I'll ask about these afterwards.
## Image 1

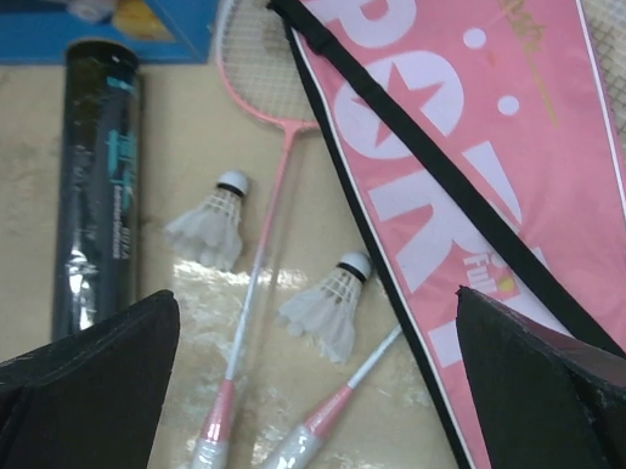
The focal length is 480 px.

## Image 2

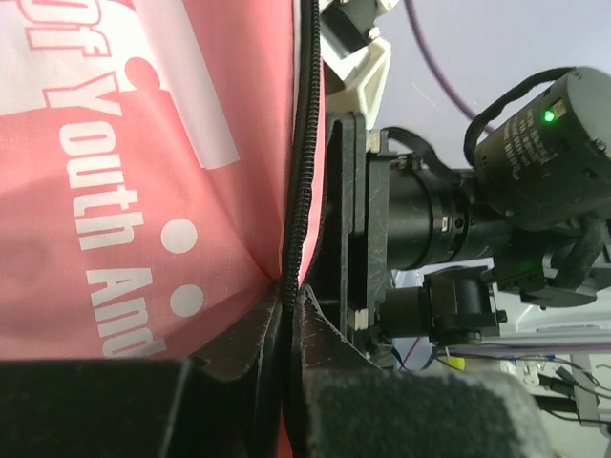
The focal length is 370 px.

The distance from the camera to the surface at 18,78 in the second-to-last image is 21 inches.
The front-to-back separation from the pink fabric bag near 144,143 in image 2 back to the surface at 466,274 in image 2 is 11 inches.
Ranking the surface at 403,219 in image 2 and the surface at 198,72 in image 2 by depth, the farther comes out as the surface at 403,219 in image 2.
